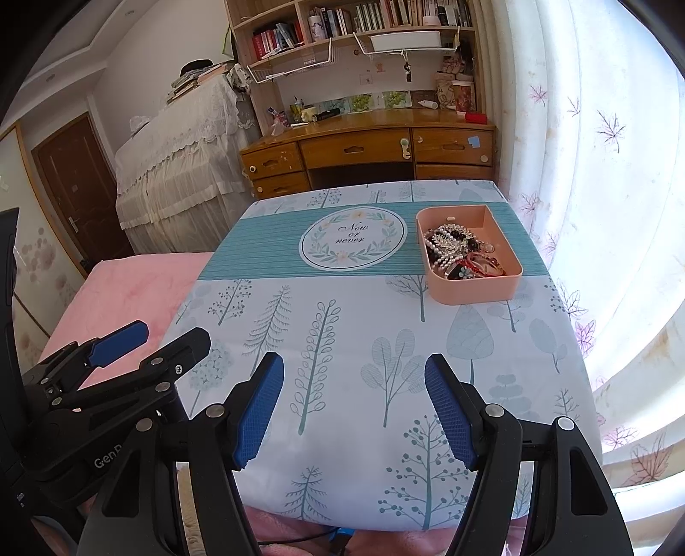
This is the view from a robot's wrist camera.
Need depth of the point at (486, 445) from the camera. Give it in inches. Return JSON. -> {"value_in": 2.4}
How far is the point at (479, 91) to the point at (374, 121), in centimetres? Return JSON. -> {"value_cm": 57.1}
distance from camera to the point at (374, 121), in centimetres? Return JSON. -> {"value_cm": 97.7}
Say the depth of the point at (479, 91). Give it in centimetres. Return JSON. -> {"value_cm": 87.8}
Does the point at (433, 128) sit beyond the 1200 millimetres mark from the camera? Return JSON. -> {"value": false}
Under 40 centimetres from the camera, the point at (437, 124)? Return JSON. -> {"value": false}
